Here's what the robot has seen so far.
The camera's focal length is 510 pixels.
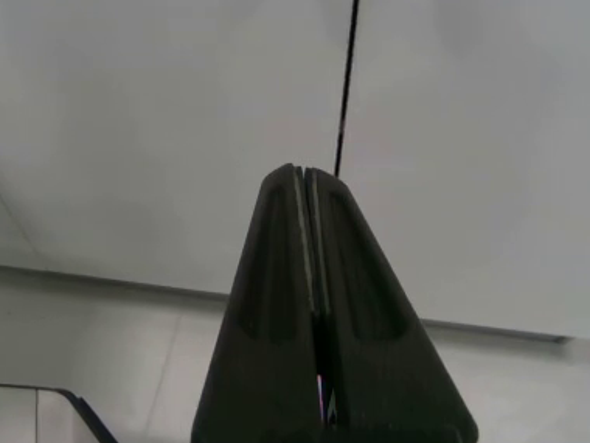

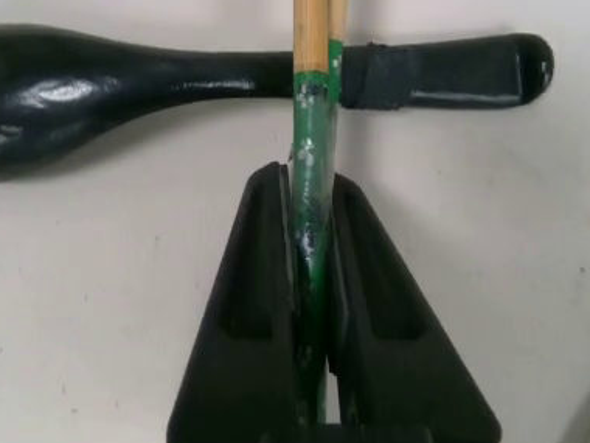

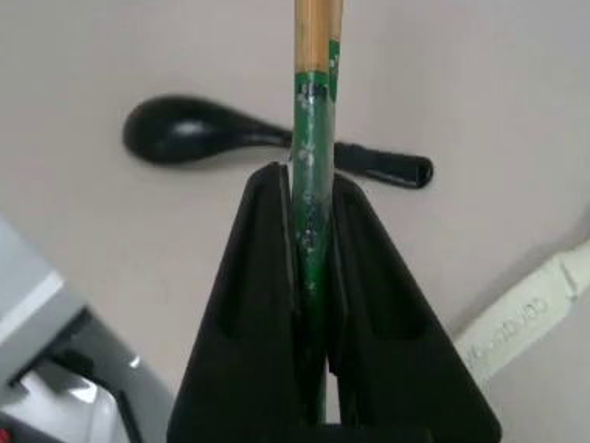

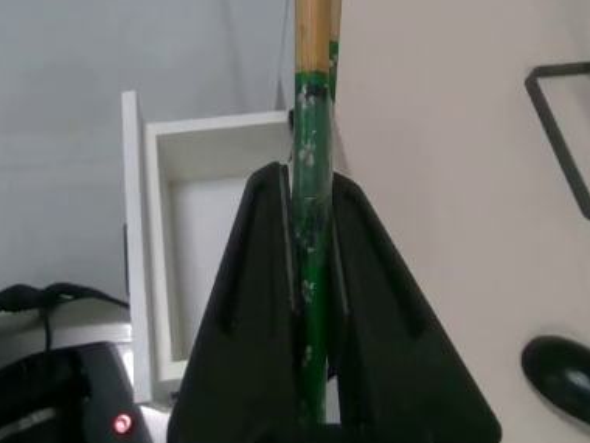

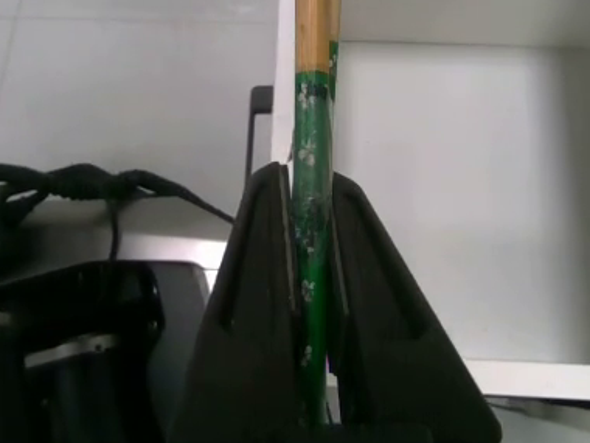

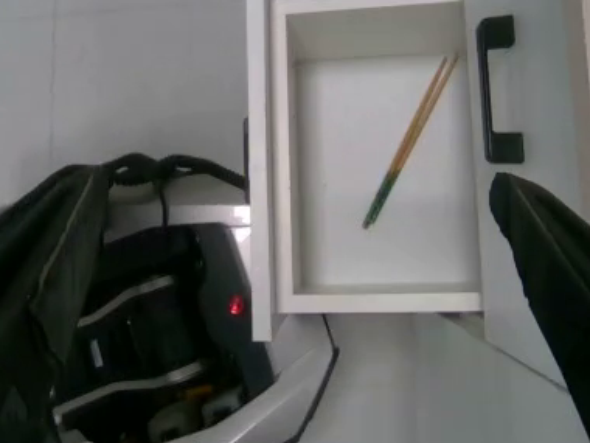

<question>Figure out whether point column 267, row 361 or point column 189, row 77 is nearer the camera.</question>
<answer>point column 267, row 361</answer>
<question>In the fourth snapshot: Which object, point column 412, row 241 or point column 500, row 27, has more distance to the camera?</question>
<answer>point column 500, row 27</answer>
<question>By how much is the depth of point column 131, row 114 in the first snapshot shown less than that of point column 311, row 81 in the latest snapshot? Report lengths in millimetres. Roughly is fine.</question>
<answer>207 mm</answer>
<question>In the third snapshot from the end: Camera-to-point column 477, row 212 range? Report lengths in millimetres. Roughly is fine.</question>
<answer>350 mm</answer>
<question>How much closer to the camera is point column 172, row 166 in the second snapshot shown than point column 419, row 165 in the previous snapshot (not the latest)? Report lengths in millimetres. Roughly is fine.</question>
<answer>287 mm</answer>
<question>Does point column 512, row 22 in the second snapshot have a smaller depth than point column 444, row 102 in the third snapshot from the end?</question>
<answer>yes</answer>
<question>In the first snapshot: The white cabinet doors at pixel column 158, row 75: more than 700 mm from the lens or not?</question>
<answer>no</answer>
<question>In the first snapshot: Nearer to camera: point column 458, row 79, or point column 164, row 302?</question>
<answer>point column 458, row 79</answer>
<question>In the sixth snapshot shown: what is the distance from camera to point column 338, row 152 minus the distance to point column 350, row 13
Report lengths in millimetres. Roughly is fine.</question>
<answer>111 mm</answer>
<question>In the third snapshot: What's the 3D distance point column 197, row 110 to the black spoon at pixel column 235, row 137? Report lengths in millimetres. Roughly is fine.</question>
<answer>25 mm</answer>
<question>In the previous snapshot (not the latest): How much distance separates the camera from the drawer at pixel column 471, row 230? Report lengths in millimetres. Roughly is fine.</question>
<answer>431 mm</answer>
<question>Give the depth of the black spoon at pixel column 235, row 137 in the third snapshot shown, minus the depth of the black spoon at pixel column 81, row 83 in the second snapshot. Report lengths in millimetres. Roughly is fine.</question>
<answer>145 mm</answer>
